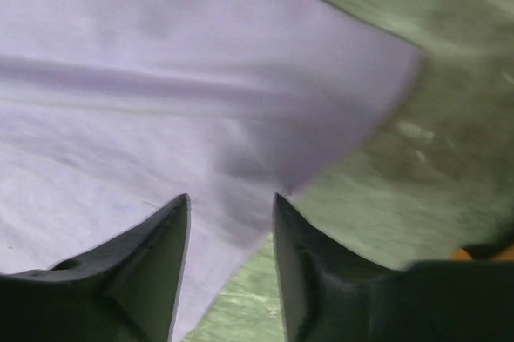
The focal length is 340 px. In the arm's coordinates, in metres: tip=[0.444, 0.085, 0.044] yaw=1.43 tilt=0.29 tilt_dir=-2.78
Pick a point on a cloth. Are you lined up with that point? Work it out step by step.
Cloth: pixel (127, 81)
Where the gripper would land: (239, 166)
Error right in the image ≈ -0.050 m
Error up in the image ≈ 0.042 m
Image right, in the arm's axes = (cos(yaw), sin(yaw)) = (cos(1.43), sin(1.43)) = (0.140, 0.990)
Image up, in the arm's axes = (-sin(yaw), cos(yaw)) = (-0.990, 0.140)
Move = error right · image right + error up · image up = -0.050 · (0.140, 0.990) + 0.042 · (-0.990, 0.140) = (-0.049, -0.044) m
Goal = tip + move = (0.444, 0.085) + (-0.049, -0.044) = (0.395, 0.041) m
Distance to move = √((-0.049)² + (-0.044)²) = 0.066 m
Lined up (within 0.02 m)? 0.066 ≥ 0.02, so no
